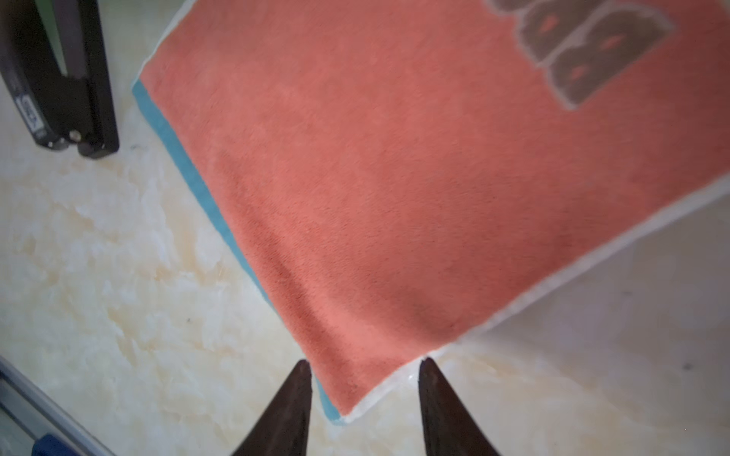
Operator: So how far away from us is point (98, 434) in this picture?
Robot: 8.7 inches
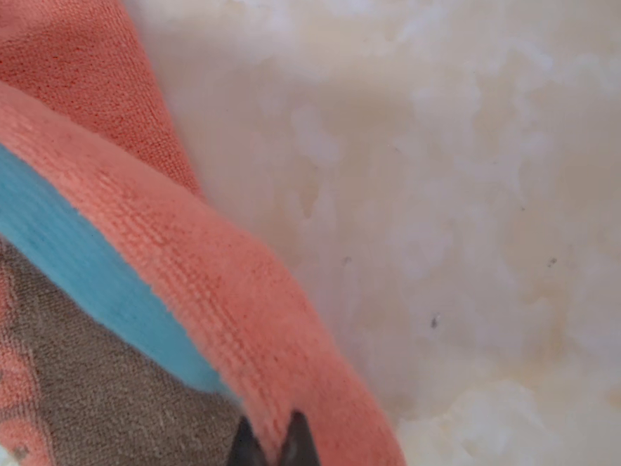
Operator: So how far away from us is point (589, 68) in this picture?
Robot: 7.5 inches
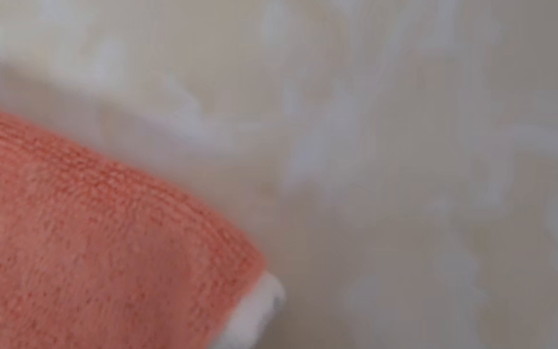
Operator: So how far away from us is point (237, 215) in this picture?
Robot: 4.1 inches
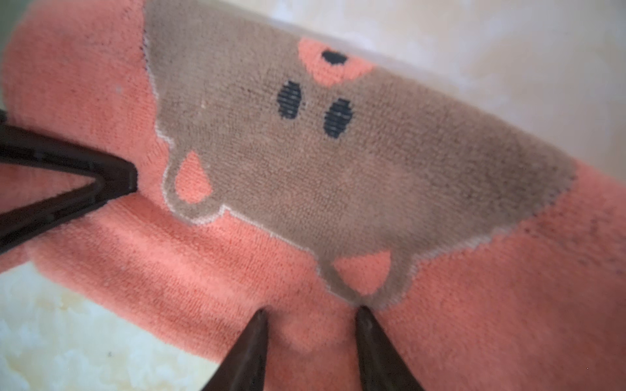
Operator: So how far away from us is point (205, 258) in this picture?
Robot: 3.9 inches
